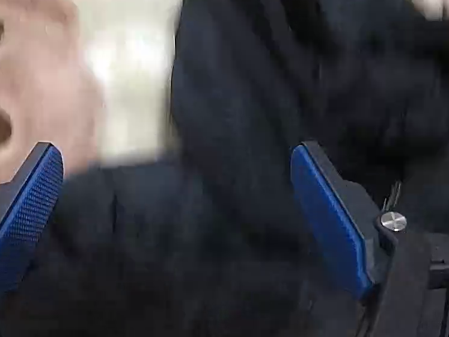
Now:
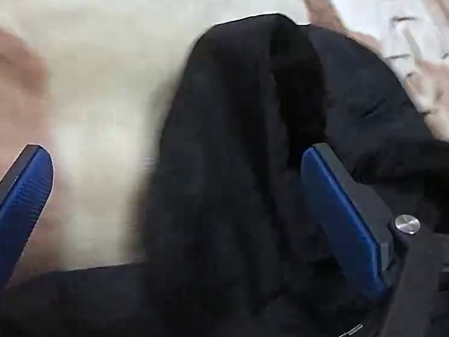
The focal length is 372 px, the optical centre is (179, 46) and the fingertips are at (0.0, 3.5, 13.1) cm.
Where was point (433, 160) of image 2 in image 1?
[439, 37]
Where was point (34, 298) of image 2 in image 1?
[76, 196]
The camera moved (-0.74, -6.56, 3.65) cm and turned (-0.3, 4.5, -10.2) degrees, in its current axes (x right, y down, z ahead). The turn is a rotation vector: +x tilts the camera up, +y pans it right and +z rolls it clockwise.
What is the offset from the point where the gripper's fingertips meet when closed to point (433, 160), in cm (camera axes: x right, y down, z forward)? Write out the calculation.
In image 1: (439, 37)
Lens distortion: too large to triangulate
Depth by eye ≈ 20.6 cm
Right of the camera ≈ 17.8 cm
Down from the camera ≈ 8.0 cm
From the fingertips = (right, down, depth) - fingertips = (17.8, 8.0, 20.6) - (0.0, 3.5, 13.1) = (17.8, 4.5, 7.5) cm
Between the fingers? no
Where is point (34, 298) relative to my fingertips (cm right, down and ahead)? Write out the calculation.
In image 1: (76, 196)
Lens distortion: too large to triangulate
Depth by eye ≈ 15.3 cm
Right of the camera ≈ -7.7 cm
Down from the camera ≈ 13.4 cm
From the fingertips = (right, down, depth) - fingertips = (-7.7, 13.4, 15.3) - (0.0, 3.5, 13.1) = (-7.7, 9.9, 2.2) cm
Between the fingers? no
